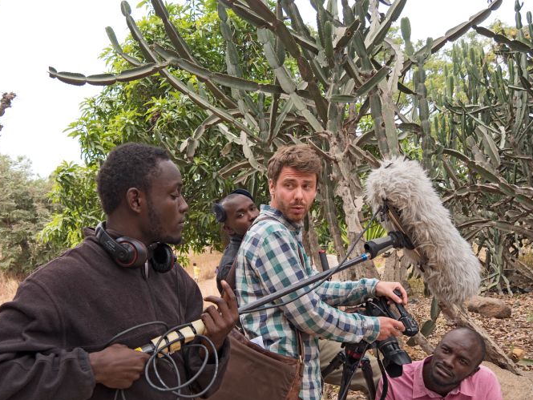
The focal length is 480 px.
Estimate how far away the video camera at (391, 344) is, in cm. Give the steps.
Edge pixels: (385, 297), (393, 377)
Actual span ≈ 35.5 cm
Span in the image = √((393 - 385)² + (377 - 297)²) = 80 px
Distance = focal length × actual span / span in the image = 480 × 35.5 / 80 = 213.0 cm
